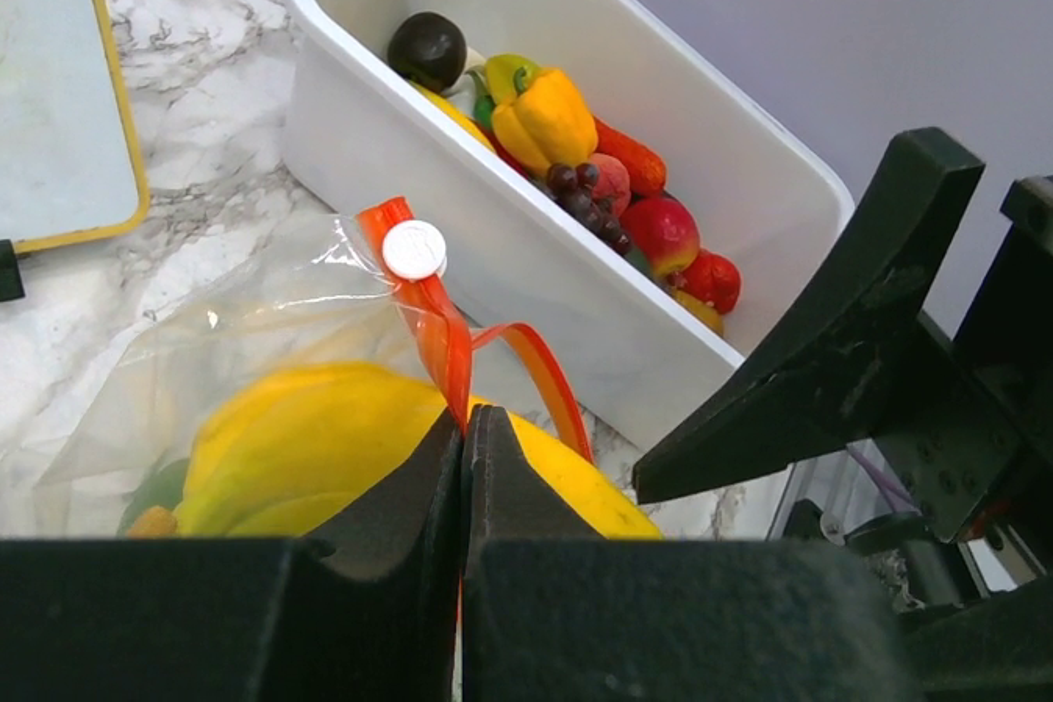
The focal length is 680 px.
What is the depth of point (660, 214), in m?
0.585
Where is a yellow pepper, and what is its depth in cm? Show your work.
Position in the image: (544, 130)
Edges: (506, 148), (581, 94)
Size in the image = sqrt((581 - 506)**2 + (148 - 94)**2) = 92 px
Real size ~ 7.6 cm
Depth = focal length * real size / size in the image = 680 * 7.6 / 92 = 56.2 cm
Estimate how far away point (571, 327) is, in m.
0.448
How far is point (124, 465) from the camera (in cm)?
34.3
